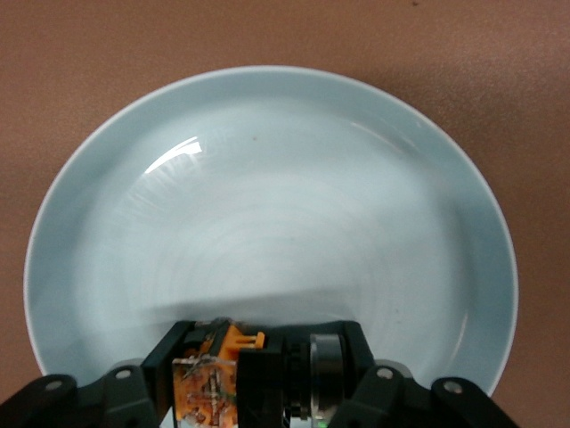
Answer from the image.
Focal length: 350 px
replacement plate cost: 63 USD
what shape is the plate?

round

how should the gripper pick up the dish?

grip the rim gently, keep it level

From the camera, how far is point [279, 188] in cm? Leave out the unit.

13.3

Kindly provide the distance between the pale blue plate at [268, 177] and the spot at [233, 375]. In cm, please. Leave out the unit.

7.3

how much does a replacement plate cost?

63 USD

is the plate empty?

yes, nothing on it

